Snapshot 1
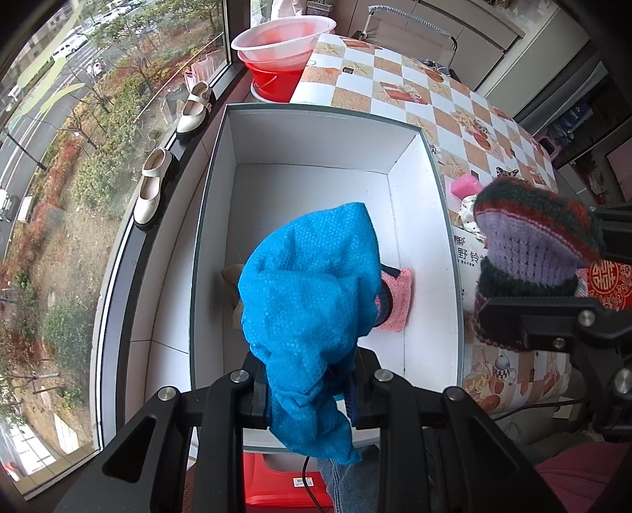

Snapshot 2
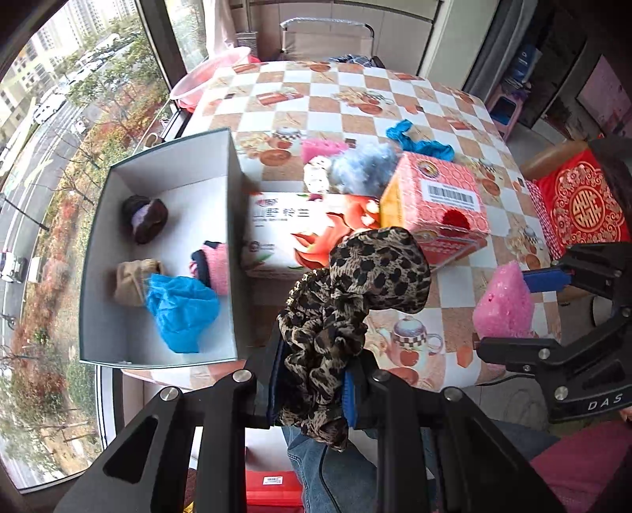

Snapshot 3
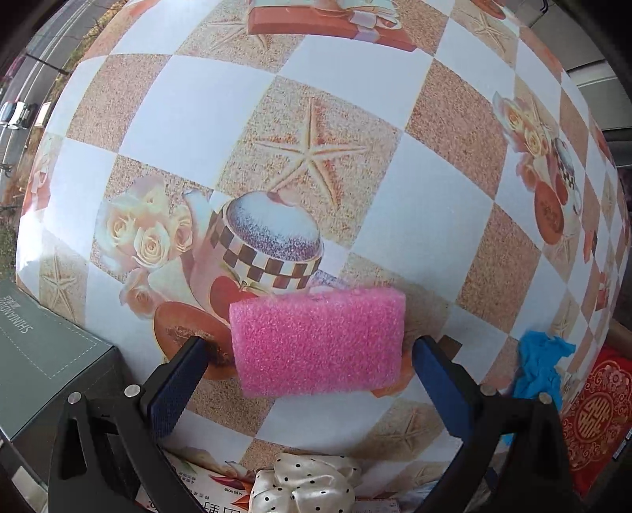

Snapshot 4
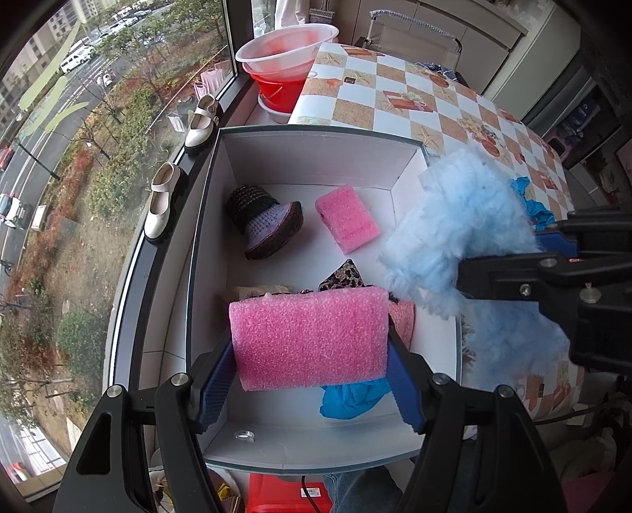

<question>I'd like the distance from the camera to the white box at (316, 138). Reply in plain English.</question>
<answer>The white box at (316, 138) sits about 21.0 centimeters away.</answer>
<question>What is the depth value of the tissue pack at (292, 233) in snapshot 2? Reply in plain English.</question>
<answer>It's 25.3 centimeters away.</answer>
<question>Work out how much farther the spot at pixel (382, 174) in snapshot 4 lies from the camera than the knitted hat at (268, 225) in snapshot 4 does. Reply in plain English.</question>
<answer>By about 4.0 centimeters.</answer>
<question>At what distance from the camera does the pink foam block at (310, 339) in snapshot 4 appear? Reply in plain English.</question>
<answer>Close to 9.7 centimeters.</answer>
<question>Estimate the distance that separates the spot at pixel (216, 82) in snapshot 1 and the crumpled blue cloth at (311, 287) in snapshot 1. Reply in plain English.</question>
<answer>Close to 112.2 centimeters.</answer>
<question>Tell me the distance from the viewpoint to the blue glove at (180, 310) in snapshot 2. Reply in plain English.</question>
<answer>Around 22.5 centimeters.</answer>
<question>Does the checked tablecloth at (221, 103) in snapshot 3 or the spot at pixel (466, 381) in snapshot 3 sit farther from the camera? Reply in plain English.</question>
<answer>The checked tablecloth at (221, 103) in snapshot 3 lies farther out.</answer>
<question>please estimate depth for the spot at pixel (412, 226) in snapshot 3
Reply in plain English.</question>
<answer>About 10.6 centimeters from the camera.</answer>
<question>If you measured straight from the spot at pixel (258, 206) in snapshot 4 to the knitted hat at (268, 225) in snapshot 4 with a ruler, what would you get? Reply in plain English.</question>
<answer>roughly 2.2 centimeters</answer>
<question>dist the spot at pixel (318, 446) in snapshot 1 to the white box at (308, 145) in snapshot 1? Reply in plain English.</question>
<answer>Straight line: 27.1 centimeters.</answer>
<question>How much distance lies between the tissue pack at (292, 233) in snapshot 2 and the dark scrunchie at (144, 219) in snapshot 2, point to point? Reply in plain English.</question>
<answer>It's about 22.0 centimeters.</answer>
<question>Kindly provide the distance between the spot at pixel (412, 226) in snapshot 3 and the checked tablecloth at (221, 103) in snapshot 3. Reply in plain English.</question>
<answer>10.8 centimeters</answer>
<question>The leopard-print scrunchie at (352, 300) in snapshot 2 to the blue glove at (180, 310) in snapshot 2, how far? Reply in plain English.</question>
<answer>Approximately 20.2 centimeters.</answer>
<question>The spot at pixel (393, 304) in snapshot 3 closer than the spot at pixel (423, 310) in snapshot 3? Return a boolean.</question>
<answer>true</answer>
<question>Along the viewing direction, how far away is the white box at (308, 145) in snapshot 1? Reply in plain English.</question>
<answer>Depth: 24.9 centimeters.</answer>
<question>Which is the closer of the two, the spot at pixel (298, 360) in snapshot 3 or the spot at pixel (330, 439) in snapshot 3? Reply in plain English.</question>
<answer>The spot at pixel (298, 360) in snapshot 3 sits closer.</answer>
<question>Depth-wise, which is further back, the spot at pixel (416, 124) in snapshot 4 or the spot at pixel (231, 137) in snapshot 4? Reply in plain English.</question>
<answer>That would be the spot at pixel (416, 124) in snapshot 4.</answer>
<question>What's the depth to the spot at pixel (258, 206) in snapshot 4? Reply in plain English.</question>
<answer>Estimated at 22.7 centimeters.</answer>
